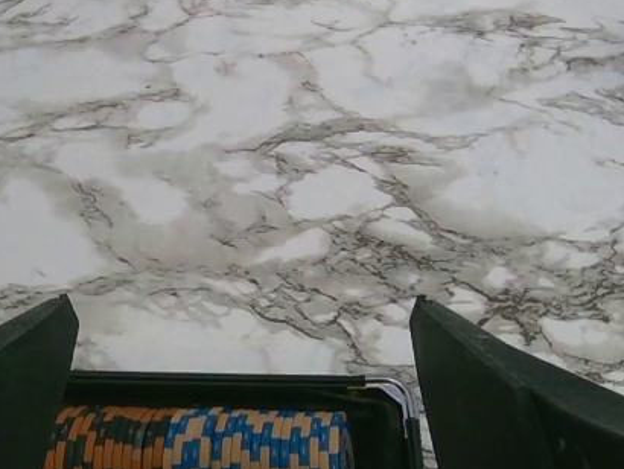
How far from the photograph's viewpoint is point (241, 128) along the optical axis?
1.217ft

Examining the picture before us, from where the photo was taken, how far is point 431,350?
13.6 centimetres

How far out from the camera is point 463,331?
12.3cm

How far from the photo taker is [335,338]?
0.935 feet

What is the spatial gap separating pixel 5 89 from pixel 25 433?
1.117ft

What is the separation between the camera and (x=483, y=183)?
0.35 meters

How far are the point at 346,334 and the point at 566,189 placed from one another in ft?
0.53

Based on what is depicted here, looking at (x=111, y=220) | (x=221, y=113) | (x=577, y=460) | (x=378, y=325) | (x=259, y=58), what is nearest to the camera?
(x=577, y=460)

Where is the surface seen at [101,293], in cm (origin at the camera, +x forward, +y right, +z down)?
(29.4, -10.7, 3.0)

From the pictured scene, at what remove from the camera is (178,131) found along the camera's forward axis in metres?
0.37

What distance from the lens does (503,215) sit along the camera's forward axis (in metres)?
0.34

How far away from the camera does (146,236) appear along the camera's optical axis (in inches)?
12.48

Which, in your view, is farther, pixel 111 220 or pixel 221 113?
pixel 221 113

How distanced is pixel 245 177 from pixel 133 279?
0.296ft

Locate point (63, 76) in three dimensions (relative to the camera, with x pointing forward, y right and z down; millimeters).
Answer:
(397, -171, -108)

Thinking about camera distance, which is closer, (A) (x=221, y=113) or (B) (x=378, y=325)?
(B) (x=378, y=325)

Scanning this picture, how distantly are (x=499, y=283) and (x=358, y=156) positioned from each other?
0.11m

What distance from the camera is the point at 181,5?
17.80 inches

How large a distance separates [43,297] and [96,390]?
0.09 m

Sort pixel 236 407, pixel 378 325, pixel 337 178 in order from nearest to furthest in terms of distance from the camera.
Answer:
pixel 236 407
pixel 378 325
pixel 337 178

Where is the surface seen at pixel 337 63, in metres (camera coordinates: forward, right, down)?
(0.414, 0.017, -0.118)

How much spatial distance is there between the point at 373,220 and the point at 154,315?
12.8 centimetres
